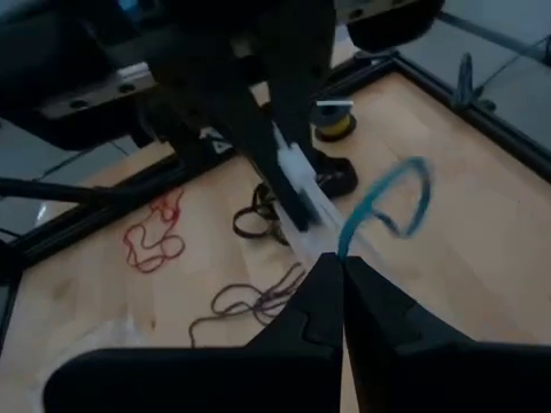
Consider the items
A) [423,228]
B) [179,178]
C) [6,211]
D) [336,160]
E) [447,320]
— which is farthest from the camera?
[6,211]

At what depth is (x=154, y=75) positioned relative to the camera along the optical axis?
14.4 centimetres

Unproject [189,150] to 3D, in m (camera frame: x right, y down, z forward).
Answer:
(-0.138, -0.090, 0.615)

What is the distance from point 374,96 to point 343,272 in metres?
0.560

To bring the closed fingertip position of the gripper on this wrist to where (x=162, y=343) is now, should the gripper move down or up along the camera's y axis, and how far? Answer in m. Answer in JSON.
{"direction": "down", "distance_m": 0.143}

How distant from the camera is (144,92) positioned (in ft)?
0.538

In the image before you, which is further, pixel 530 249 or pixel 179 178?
pixel 179 178

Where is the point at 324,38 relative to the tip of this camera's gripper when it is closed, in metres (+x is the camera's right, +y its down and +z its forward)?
(0.001, -0.084, 0.035)

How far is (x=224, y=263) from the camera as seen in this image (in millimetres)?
490

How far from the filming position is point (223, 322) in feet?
1.412

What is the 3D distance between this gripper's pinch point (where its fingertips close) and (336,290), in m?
0.030

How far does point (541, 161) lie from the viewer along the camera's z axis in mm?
383

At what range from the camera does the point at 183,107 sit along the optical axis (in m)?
0.156

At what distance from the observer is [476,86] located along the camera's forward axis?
5.174 ft

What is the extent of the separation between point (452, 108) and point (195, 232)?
0.404m

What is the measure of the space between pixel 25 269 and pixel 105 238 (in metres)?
0.160

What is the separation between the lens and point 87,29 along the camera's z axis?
0.449 ft

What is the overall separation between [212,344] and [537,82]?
66.31 inches

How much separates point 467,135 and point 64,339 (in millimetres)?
598

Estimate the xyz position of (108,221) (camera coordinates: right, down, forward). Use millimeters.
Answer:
(-282, 26, 650)

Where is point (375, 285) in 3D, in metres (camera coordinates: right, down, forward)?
(0.022, 0.017, 0.080)

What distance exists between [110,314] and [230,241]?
0.612ft

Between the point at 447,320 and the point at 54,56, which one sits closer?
the point at 54,56

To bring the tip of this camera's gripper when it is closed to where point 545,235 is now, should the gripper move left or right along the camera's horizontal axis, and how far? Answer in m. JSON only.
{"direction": "right", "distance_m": 0.248}

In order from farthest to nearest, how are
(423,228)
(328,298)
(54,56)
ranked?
(423,228), (54,56), (328,298)

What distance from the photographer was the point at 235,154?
632mm

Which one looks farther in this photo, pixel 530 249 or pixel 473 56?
pixel 473 56
